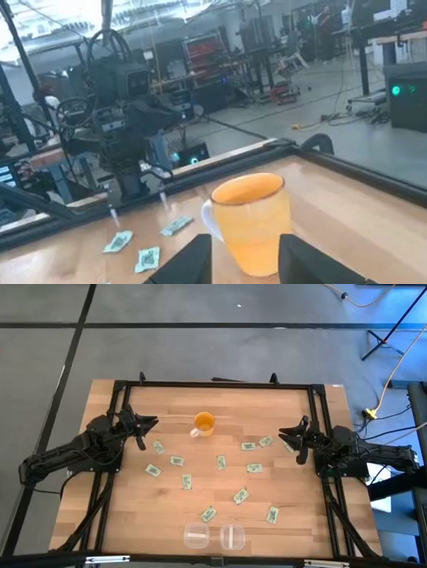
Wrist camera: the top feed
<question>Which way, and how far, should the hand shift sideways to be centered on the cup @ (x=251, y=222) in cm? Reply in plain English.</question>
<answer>Best guess: 2.6 centimetres to the right.</answer>
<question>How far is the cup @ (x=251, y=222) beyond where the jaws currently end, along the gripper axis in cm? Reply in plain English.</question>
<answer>About 24.5 centimetres, forward only.</answer>
